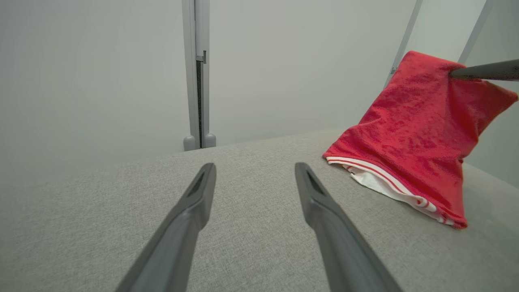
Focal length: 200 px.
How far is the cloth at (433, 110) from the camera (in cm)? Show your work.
Real span ≈ 20.6 cm
Edge pixels: (391, 197), (457, 63)
Span in pixels = √((457 − 391)² + (197 − 63)²) = 149 px
Distance = focal length × real span ÷ span in pixels = 200 × 20.6 ÷ 149 = 27.7 cm
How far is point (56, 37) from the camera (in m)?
0.393
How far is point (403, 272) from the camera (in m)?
0.180
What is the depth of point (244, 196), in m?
0.245
